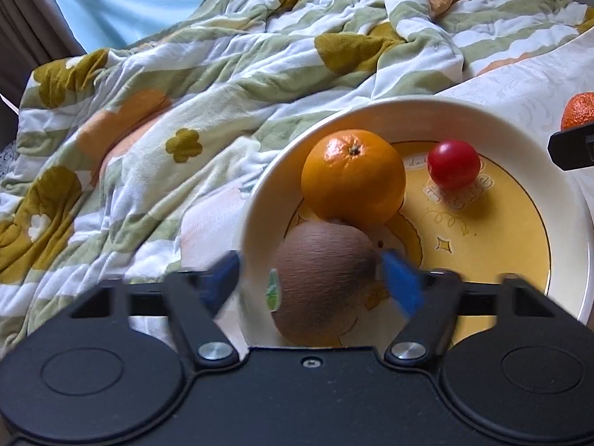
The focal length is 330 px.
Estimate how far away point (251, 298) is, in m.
0.155
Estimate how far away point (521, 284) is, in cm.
8.4
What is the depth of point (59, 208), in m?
0.574
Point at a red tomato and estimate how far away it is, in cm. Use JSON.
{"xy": [454, 161], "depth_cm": 17.2}
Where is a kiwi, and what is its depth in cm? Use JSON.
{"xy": [322, 274], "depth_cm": 13.6}
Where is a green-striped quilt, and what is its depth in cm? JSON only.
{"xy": [130, 135], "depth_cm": 59.7}
